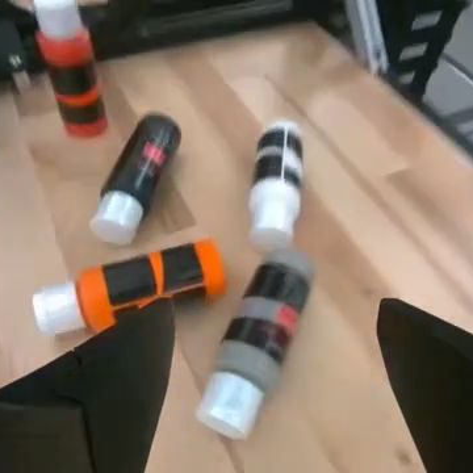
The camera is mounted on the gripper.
Operator: where's the grey paint bottle at (263, 326) from the tool tip, lateral vertical and depth
Use mm. Roughly is fine.
Robot: 2 mm left / 57 mm down / 87 mm forward
Operator: Fingertips to the smooth dark cylindrical bottle at (153, 145): how far? Use mm. Roughly is fine.
Robot: Approx. 208 mm
